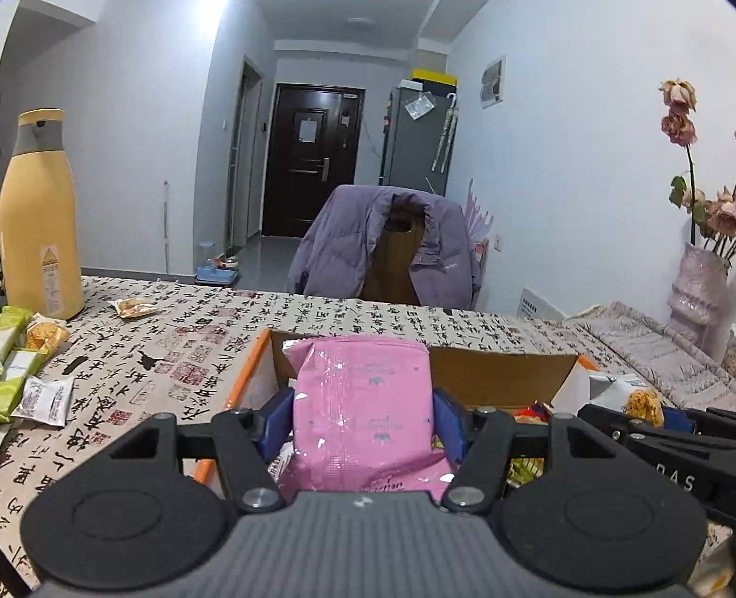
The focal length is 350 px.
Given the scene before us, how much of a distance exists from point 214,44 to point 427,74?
1.859m

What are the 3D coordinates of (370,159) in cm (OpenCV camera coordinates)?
(3.9, -184.1, 441.6)

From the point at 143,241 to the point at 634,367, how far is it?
2.996m

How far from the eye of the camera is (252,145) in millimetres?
3607

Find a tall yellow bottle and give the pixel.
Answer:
(38,221)

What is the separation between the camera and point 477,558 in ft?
0.136

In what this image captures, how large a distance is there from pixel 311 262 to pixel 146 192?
2.030 meters

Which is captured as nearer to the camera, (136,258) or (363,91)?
(136,258)

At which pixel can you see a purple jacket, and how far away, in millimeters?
[348, 239], 1096 millimeters

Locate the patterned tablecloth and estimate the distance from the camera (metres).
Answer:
(188, 343), 0.388 metres

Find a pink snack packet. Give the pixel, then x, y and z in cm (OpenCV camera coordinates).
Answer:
(362, 409), at (-0.2, 4.4, 13.6)

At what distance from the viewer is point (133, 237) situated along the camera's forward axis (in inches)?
92.26

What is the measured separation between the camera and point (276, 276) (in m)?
2.976

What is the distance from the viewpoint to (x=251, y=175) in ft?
12.521

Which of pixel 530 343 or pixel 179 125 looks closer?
pixel 530 343

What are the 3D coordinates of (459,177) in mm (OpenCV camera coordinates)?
(708, -941, 2547)

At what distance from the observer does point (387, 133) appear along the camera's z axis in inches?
110.35

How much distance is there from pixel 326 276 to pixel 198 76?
7.018 ft

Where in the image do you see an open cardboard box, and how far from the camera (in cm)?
[499, 371], 32.9 cm

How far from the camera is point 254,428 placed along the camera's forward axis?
0.102 meters

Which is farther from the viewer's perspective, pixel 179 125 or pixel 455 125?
pixel 455 125

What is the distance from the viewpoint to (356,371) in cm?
15.2
